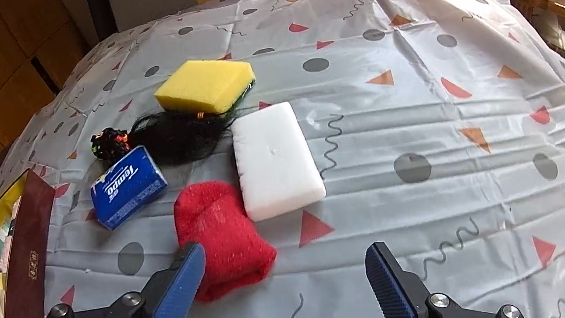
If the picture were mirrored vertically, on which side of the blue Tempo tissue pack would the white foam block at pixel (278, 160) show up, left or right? right
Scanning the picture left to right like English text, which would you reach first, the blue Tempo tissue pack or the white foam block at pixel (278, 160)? the blue Tempo tissue pack
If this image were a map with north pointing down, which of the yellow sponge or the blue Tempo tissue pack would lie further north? the blue Tempo tissue pack
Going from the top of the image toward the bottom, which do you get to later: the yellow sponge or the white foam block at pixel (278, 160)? the white foam block
